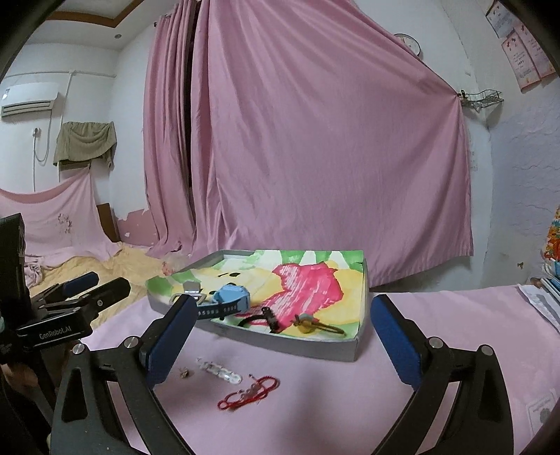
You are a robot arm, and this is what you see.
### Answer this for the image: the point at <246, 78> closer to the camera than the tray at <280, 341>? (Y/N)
N.

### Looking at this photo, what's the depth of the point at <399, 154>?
875 millimeters, roughly.

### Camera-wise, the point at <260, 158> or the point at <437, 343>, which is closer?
The point at <437, 343> is closer.

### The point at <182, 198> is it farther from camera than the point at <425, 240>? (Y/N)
Y.

